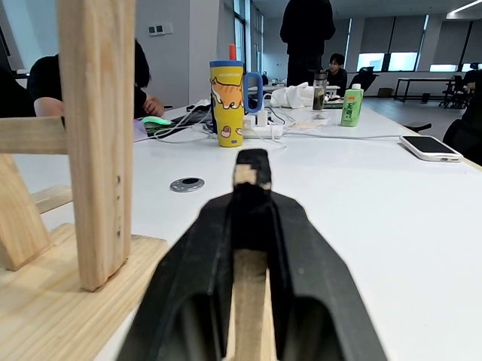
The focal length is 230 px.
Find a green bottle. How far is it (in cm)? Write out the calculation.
Pixel: (354, 95)
Edges: (343, 103), (361, 106)
Apparent size = sqrt((361 - 343)**2 + (106 - 103)**2) = 18 px
True size ~ 6.0 cm
Depth = focal length * true size / apparent size = 230 * 6.0 / 18 = 76.7 cm
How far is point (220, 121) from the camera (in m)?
0.613
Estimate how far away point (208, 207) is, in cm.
8.3
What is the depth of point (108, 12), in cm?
12.0
